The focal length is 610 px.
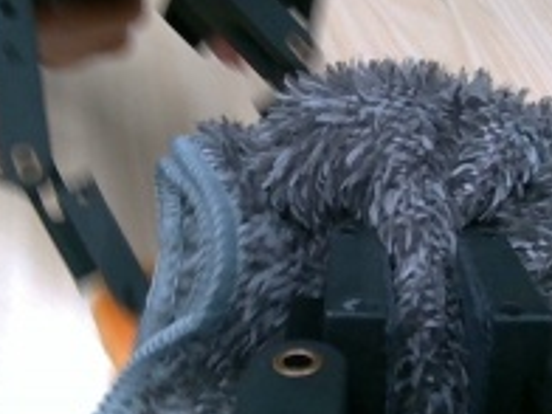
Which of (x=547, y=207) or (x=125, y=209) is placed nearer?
(x=547, y=207)

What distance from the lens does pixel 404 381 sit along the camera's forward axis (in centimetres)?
8.0

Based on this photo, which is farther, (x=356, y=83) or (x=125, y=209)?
(x=125, y=209)

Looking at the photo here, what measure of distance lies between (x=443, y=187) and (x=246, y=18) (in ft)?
0.274

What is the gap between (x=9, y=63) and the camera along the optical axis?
0.138m

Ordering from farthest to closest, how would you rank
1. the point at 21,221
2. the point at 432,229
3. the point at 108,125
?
1. the point at 108,125
2. the point at 21,221
3. the point at 432,229

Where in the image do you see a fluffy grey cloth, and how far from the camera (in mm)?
(544, 207), 95 mm

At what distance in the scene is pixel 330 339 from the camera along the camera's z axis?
0.073 m

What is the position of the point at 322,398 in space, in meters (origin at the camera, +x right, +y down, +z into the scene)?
(0.005, 0.019, 0.062)

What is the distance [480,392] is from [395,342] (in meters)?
0.013

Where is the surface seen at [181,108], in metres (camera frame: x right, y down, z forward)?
(-0.043, -0.046, 0.297)

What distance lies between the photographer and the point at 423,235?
0.291ft

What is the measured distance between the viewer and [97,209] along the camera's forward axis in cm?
14.0

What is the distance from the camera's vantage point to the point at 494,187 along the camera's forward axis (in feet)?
0.313

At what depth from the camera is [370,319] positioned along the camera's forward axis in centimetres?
7.1

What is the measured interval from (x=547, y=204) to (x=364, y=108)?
0.117ft

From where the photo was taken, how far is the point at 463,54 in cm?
32.3

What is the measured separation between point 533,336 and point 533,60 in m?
0.294
